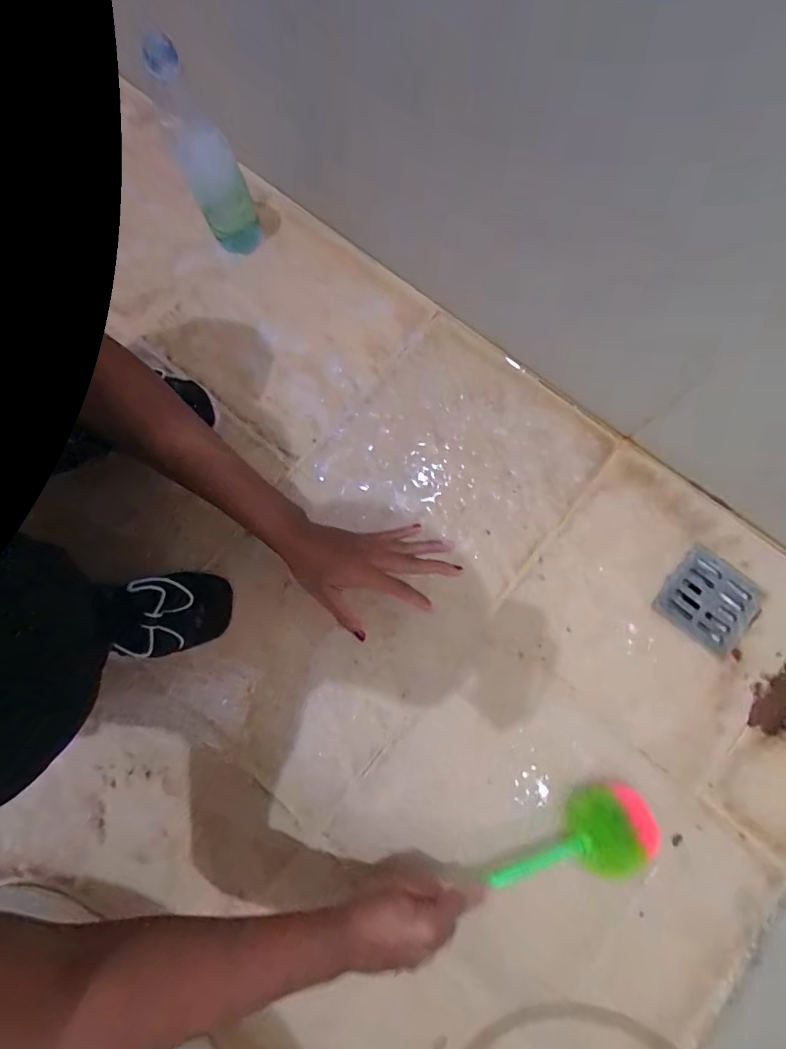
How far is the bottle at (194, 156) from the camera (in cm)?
53.8
